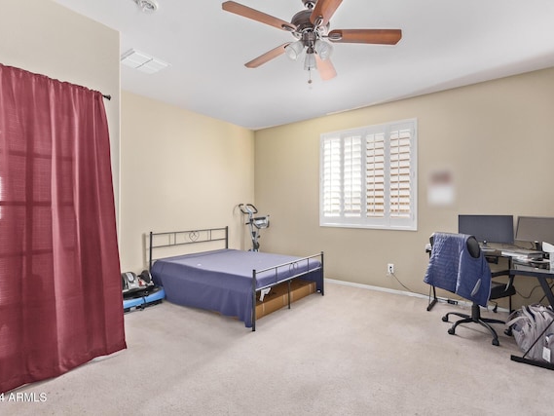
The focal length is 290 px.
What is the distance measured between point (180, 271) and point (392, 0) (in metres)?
3.57

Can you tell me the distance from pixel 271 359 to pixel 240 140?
14.0 feet

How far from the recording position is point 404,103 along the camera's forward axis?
4.17 metres

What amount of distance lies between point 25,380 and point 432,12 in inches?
161

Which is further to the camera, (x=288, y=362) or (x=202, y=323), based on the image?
(x=202, y=323)

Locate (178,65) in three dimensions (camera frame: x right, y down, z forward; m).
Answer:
(-1.08, -1.57, 3.29)

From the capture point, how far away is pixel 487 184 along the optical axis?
3.53 m

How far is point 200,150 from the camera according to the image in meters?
5.06

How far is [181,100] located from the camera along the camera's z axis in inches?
174

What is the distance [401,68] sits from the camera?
3.26 metres

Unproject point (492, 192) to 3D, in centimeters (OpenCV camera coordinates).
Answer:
(265, -19, 350)

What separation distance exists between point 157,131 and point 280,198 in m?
2.41

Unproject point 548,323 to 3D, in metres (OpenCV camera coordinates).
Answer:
(2.27, 0.97, 2.36)

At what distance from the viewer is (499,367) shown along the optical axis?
7.49ft

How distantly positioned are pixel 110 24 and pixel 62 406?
294cm

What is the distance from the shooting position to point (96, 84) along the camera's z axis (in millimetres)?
2640

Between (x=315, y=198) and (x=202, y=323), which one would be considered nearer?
(x=202, y=323)

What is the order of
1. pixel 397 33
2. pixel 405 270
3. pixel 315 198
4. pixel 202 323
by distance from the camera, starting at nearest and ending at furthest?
pixel 397 33
pixel 202 323
pixel 405 270
pixel 315 198

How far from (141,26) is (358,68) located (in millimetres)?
2198

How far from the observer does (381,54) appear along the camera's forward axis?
2940 millimetres

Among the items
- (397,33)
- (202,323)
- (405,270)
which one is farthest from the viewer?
(405,270)

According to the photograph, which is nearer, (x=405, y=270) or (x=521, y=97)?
(x=521, y=97)

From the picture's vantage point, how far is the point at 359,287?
455cm
